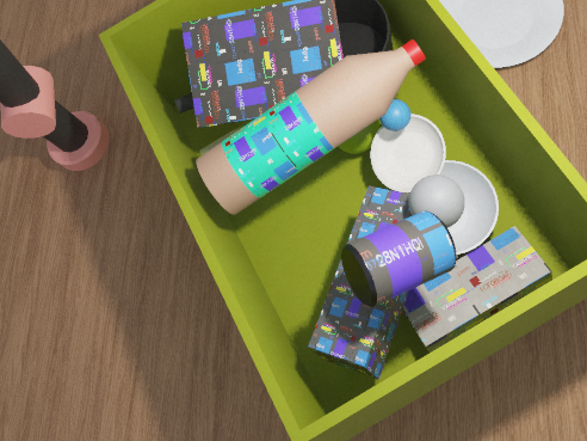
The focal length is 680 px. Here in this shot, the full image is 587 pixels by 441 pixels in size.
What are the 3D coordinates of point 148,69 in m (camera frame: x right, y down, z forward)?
(-0.219, -0.228, 1.021)

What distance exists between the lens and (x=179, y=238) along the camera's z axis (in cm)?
105.4

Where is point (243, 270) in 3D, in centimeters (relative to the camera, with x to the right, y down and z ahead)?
(-6.5, 6.6, 91.3)

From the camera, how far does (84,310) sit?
1.057 m

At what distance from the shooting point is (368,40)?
1.071 m

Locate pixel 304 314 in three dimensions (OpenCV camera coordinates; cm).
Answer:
(1.6, 13.1, 96.8)

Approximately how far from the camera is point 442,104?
1.012 metres

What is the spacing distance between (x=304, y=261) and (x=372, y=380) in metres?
0.191

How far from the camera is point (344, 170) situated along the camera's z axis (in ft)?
3.342

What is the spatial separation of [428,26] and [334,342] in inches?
16.64

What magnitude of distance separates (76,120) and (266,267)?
0.391 metres

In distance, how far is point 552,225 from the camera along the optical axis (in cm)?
87.0

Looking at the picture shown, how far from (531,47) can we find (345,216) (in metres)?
0.376

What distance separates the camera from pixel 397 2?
956 millimetres

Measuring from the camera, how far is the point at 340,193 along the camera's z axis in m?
1.009

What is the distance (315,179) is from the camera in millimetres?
1025
